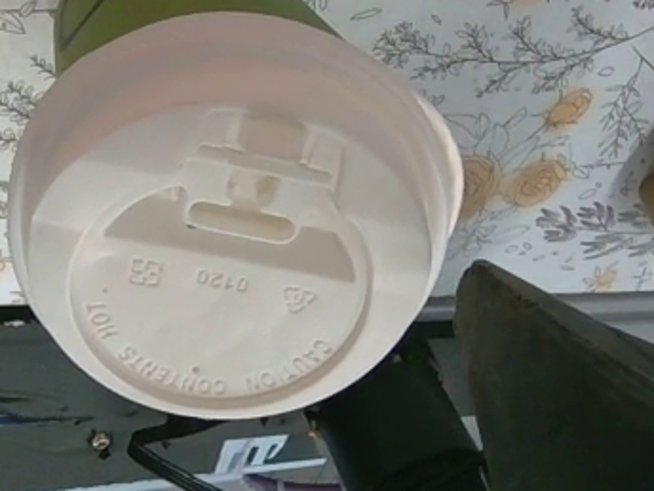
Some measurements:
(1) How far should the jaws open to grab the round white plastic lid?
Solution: About 7.2 cm, judging by the image.
